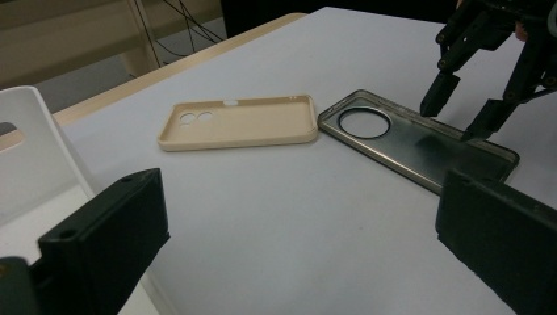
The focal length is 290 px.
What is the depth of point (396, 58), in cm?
41.2
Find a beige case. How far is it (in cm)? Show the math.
Location: (256, 121)
Endpoints: (163, 128), (314, 118)
Size in the image = √((314 - 163)² + (128 - 118)²) = 151 px
Actual size ≈ 16.8 cm
Distance = focal length · actual size / size in the image = 290 · 16.8 / 151 = 32.3 cm
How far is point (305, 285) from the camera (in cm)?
18.2
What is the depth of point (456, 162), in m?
0.251
